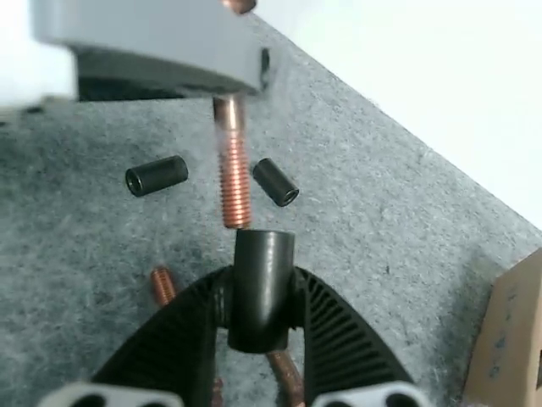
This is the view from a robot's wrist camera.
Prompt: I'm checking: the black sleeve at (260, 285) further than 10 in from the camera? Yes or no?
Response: no

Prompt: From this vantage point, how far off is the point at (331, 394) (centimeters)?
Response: ~7.6 cm

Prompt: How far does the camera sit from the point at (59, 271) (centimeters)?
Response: ~18.4 cm

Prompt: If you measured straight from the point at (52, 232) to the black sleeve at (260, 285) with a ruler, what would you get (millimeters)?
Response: ~136 mm

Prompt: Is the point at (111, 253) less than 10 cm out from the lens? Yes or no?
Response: no

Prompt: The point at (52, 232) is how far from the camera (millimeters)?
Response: ~195 mm

